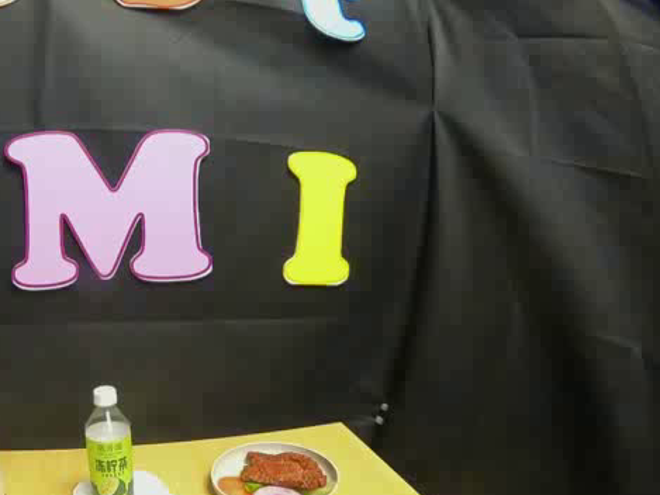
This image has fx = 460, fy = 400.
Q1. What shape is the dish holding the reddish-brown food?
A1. The dish is round.

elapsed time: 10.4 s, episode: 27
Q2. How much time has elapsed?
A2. The elapsed time is 10.4 s.

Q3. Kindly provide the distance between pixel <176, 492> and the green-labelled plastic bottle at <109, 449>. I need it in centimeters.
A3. 17.3 centimetres

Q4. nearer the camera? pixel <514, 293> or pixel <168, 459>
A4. pixel <168, 459>

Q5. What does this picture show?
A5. A table with a drink bottle and a dish of food stands in front of a black cloth backdrop decorated with large colourful letters.

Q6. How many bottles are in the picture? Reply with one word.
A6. One

